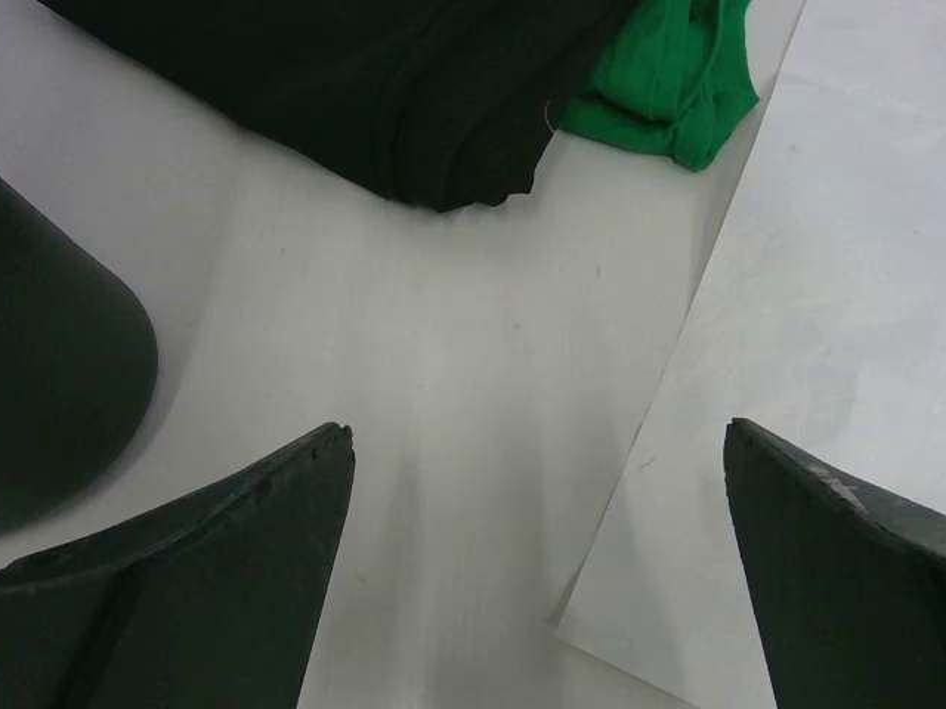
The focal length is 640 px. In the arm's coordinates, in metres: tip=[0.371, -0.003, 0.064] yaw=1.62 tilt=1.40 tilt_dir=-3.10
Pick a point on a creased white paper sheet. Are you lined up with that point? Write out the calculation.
Creased white paper sheet: at (924, 324)
Where the gripper would land if lowered vertically: (536, 501)
Gap right in the image ≈ 0.138 m
Gap up in the image ≈ 0.063 m
Image right, in the arm's axes = (cos(yaw), sin(yaw)) = (cos(1.62), sin(1.62)) = (-0.049, 0.999)
Image up, in the arm's axes = (-sin(yaw), cos(yaw)) = (-0.999, -0.049)
Move = gap right * image right + gap up * image up = 0.138 * (-0.049, 0.999) + 0.063 * (-0.999, -0.049) = (-0.070, 0.135) m
Target = tip + move = (0.371, -0.003) + (-0.070, 0.135) = (0.301, 0.132) m
Distance to move = sqrt((-0.070)^2 + 0.135^2) = 0.152 m
Lined up (within 0.02 m)? 0.152 >= 0.02, so no
